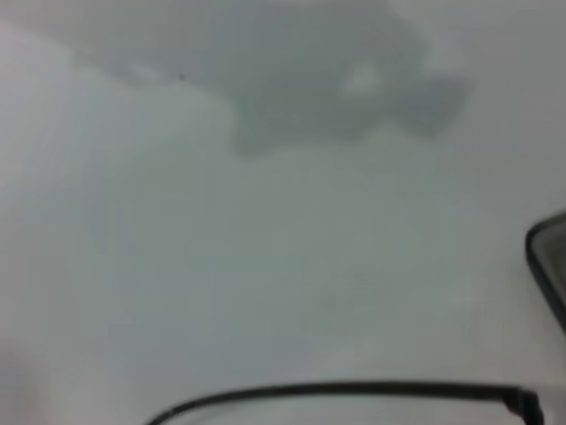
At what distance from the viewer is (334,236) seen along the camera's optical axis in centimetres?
29.2

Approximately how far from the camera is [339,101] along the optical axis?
0.323 m

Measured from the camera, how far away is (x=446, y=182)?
29.1 cm

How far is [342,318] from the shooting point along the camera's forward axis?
0.907ft

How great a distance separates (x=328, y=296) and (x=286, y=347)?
0.024 m

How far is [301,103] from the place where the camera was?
328 millimetres

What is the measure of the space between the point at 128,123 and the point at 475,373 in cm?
18.9

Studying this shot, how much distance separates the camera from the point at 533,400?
0.247 metres

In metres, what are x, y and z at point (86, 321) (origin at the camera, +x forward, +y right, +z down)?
(0.306, -0.078, 0.043)

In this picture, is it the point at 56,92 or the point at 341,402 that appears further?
the point at 56,92

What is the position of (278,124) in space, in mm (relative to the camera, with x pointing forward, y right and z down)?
(325, -2, -37)

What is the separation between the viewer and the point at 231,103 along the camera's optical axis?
33.9 centimetres

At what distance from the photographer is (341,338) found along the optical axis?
273mm

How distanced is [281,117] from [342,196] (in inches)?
1.94

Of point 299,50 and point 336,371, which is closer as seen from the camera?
point 336,371

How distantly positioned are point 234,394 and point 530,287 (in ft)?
0.359

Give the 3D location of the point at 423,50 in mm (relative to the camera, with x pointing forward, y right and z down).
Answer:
(330, 59, -68)

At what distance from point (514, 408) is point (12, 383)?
18.8cm

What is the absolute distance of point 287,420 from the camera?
0.265 metres

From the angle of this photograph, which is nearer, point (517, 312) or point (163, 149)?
point (517, 312)

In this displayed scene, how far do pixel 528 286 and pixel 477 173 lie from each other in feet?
0.158
